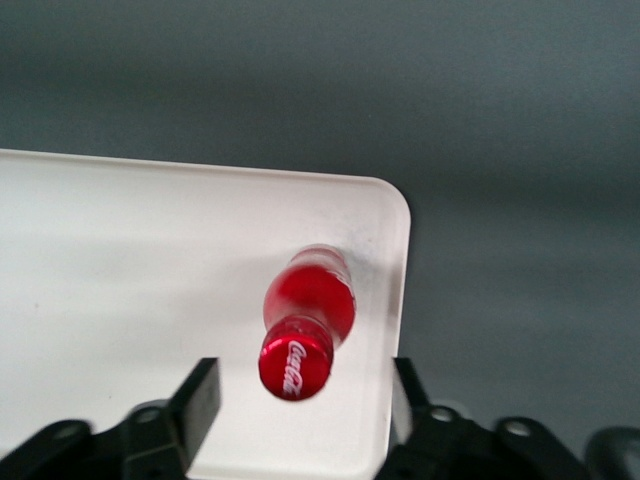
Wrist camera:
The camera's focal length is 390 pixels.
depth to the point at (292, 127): 31.0 centimetres
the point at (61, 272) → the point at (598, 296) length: 45.3 centimetres
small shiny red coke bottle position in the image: (309, 318)
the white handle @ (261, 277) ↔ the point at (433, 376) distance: not found
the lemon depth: not visible
